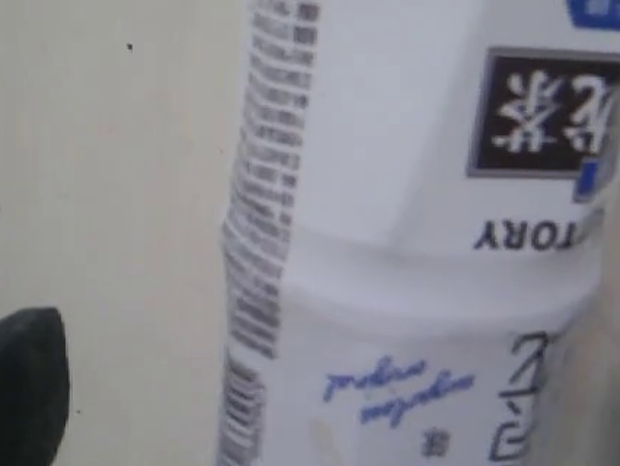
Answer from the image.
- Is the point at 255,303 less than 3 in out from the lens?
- No
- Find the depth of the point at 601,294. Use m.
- 0.139 m
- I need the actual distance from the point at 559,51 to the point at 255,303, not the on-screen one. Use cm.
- 5.4 cm
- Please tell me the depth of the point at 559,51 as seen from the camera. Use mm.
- 86 mm
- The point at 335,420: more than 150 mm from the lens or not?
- No
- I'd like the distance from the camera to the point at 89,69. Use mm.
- 212 mm
